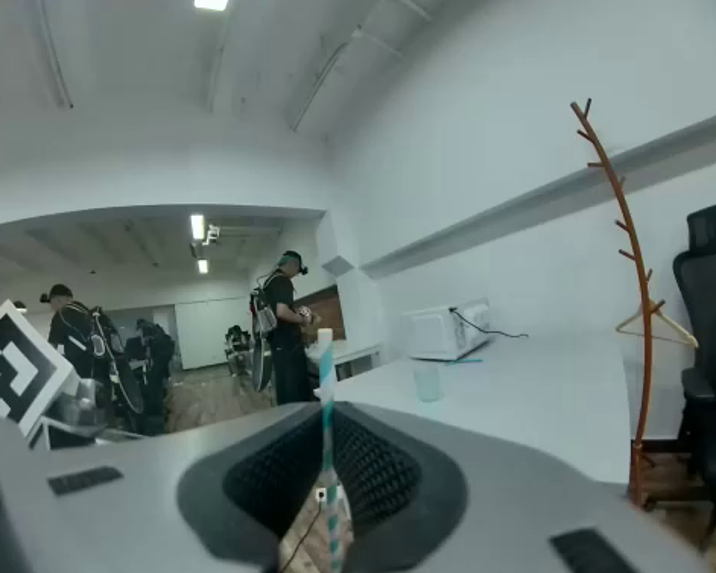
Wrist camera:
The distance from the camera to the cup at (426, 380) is 26 in.
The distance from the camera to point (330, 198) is 92 in.
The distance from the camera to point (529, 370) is 27 in.
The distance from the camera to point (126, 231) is 131 in.
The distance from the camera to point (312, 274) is 128 in.
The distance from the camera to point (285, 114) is 86 in.
